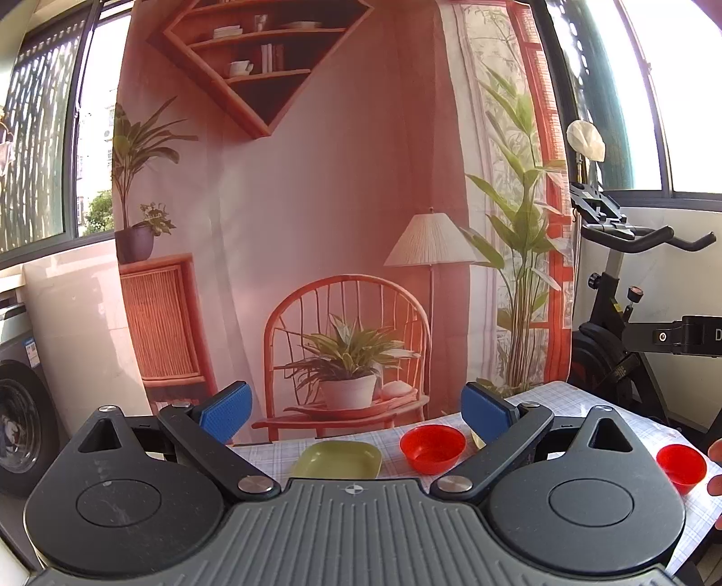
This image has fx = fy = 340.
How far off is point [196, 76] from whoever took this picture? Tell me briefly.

From the viewpoint of this photo, point [196, 76] is 23.2 inches away.

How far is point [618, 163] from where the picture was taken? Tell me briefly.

The distance from the camera to point [618, 163] is 41.6 inches.

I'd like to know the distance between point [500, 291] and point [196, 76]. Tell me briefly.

In the real scene, point [500, 291] and point [196, 76] are separated by 37.0 inches, point to point.

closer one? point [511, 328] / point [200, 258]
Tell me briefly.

Of the two, point [511, 328] and point [200, 258], the one nearest the camera is point [200, 258].

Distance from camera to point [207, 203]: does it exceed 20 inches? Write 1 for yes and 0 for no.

1

